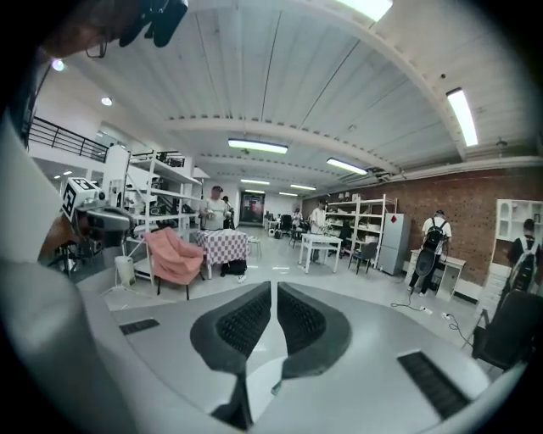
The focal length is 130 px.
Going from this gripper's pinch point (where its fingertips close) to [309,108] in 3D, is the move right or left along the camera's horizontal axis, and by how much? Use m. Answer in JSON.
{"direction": "right", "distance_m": 0.674}

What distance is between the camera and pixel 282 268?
3242mm

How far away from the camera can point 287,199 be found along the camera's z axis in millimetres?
7037

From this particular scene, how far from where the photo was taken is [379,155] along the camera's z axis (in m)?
2.835

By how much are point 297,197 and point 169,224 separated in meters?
6.108

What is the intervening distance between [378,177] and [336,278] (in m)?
3.698

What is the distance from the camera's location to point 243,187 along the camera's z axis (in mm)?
6826

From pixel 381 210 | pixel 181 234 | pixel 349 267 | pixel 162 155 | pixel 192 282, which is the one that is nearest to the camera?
pixel 192 282

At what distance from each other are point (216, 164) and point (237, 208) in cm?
259.3

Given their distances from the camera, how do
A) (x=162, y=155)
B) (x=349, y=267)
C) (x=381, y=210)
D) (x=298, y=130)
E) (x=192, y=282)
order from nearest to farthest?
(x=192, y=282)
(x=298, y=130)
(x=349, y=267)
(x=381, y=210)
(x=162, y=155)

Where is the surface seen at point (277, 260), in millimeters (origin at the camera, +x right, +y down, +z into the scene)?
(142, 1228, 3735)

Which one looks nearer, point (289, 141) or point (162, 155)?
point (289, 141)

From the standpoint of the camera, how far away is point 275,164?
16.115 ft

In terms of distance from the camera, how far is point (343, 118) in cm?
190.4

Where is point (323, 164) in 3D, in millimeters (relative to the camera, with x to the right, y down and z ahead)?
(1936, -2068, 4437)

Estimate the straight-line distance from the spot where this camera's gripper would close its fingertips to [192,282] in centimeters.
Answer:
268.7

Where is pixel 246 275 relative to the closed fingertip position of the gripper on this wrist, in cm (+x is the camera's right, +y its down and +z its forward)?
(-55.5, 117.7, 253.9)

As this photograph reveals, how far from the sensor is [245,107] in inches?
76.90

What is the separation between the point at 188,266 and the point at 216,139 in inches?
134.14

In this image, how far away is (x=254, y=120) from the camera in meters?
2.373

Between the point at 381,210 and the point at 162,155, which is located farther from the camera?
the point at 162,155

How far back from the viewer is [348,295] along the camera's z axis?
2.074 metres

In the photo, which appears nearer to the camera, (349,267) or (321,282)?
(321,282)

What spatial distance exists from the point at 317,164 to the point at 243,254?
4.112 metres

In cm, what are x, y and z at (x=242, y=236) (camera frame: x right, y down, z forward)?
(-67.1, 38.8, 281.3)

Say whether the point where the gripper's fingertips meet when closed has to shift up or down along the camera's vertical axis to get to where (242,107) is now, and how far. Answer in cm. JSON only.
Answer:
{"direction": "up", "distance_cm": 219.9}

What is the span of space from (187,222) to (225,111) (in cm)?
314.8
